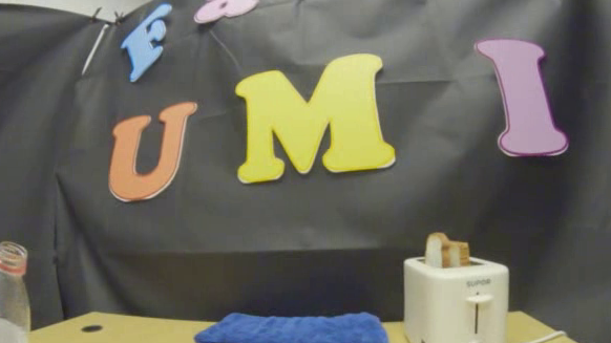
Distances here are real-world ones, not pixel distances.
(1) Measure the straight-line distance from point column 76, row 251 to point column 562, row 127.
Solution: roughly 143.1 centimetres
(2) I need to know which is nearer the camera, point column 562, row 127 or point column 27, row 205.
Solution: Point column 562, row 127 sits closer.
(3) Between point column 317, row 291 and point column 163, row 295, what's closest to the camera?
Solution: Going with point column 317, row 291.
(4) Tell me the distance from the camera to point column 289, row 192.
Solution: Roughly 78.6 centimetres from the viewpoint.
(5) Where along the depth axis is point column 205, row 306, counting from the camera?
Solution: Close to 78.9 centimetres.
